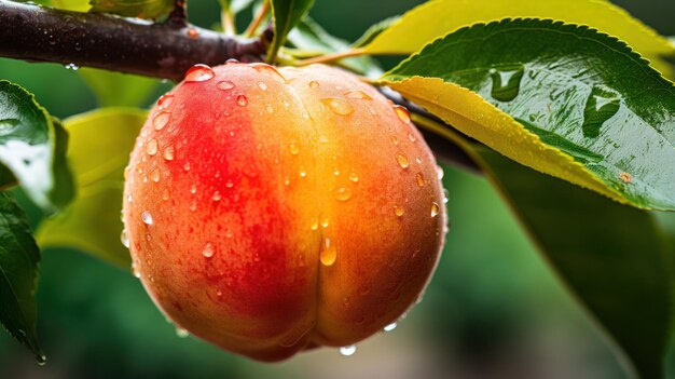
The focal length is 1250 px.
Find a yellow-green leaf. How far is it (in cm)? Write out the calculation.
Position in the image: (496, 129)
Opposite edges: (388, 81), (621, 200)
Apparent size = √((621 - 388)² + (200 - 81)²) = 262 px
True size ≈ 5.3 cm
Distance = focal length · true size / apparent size = 1250 · 5.3 / 262 = 25.3 cm
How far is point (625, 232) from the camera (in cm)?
37.4
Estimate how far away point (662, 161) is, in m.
0.24
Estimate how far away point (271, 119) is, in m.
0.26
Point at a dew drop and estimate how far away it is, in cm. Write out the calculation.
Position in the image: (598, 110)
Opposite edges: (586, 136), (609, 90)
Apparent size = √((609 - 586)² + (136 - 90)²) = 51 px
True size ≈ 1.1 cm
Distance = focal length · true size / apparent size = 1250 · 1.1 / 51 = 27.0 cm
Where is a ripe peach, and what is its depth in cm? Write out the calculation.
Position in the image: (281, 207)
Opposite edges: (128, 179), (441, 240)
Apparent size = √((441 - 128)² + (240 - 179)²) = 319 px
True size ≈ 6.6 cm
Distance = focal length · true size / apparent size = 1250 · 6.6 / 319 = 25.9 cm
